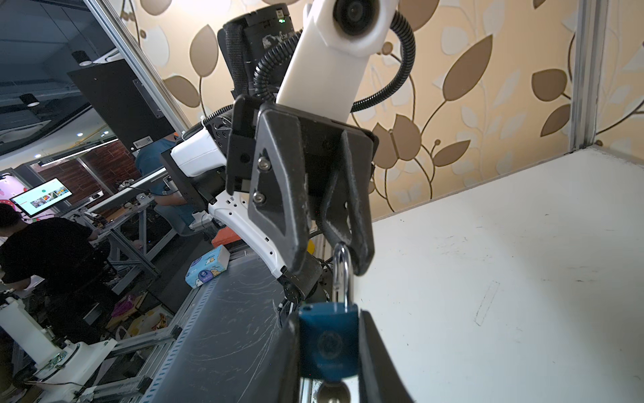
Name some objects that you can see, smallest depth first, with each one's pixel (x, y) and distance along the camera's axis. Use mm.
- black panel: [110, 88]; 662 mm
- blue tissue pack: [203, 269]; 811 mm

